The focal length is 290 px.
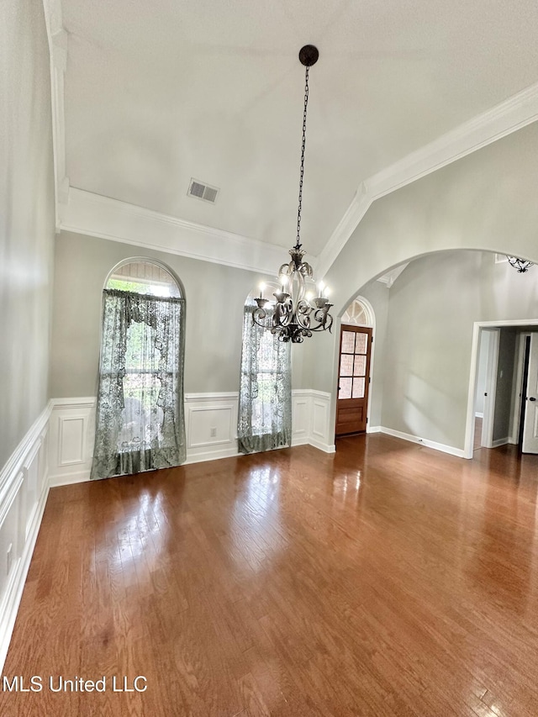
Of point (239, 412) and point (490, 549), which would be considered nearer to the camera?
point (490, 549)

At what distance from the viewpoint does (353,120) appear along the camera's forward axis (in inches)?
111

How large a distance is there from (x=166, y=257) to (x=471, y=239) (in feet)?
11.0

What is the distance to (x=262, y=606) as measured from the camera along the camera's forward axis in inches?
70.5

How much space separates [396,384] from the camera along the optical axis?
5.78m

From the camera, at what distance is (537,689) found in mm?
1382

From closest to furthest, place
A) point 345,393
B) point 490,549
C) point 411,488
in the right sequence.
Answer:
point 490,549, point 411,488, point 345,393

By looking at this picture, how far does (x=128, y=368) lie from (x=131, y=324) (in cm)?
52

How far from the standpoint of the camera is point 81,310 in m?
3.22

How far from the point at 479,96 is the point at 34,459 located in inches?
178

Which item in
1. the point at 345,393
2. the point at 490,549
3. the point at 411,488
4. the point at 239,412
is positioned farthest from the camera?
the point at 345,393

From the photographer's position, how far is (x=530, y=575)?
2127mm

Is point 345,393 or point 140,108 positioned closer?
point 140,108

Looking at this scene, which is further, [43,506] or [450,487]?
[450,487]

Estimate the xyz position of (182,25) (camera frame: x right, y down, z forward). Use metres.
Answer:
(-0.61, -2.36, 2.06)

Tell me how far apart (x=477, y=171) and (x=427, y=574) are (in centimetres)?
348

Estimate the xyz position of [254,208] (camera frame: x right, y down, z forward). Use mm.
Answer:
(-189, -1938, 3754)

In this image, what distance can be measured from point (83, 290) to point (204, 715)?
11.5ft

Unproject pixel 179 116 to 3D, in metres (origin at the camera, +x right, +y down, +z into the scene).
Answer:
(-0.82, -2.23, 2.68)

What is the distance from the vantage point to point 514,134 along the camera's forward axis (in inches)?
98.0

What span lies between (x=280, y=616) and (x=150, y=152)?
13.2 feet

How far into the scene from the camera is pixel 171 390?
3.71 m

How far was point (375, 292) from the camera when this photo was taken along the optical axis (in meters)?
5.82
